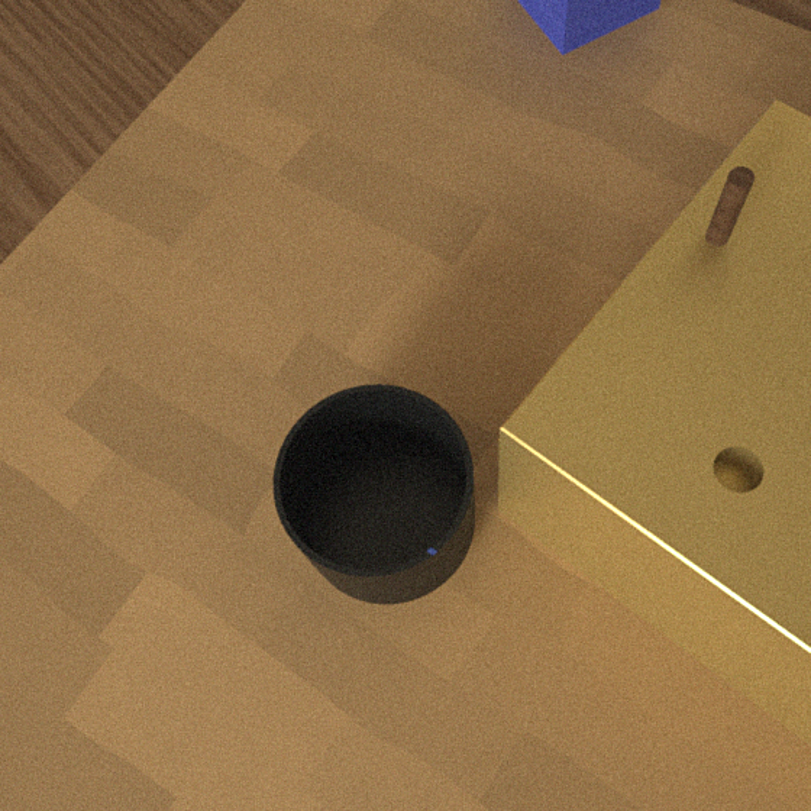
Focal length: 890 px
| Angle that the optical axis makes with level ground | 66 degrees |
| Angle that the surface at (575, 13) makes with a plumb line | 0 degrees |
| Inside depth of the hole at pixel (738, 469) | 1.0 centimeters |
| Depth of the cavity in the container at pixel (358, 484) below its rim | 3.7 centimeters |
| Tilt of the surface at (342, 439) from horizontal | 89 degrees |
